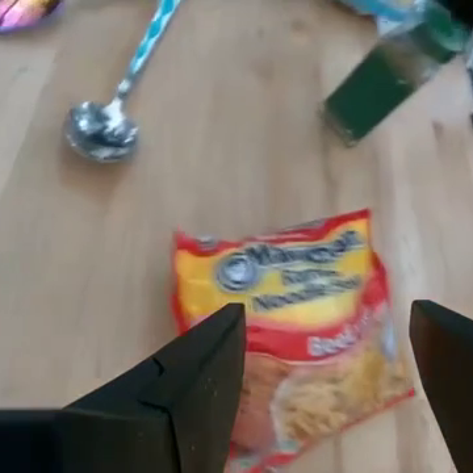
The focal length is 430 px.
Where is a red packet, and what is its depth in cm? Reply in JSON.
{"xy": [289, 309], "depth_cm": 20.4}
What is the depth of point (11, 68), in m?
0.224
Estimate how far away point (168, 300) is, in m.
0.218
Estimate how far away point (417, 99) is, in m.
0.442
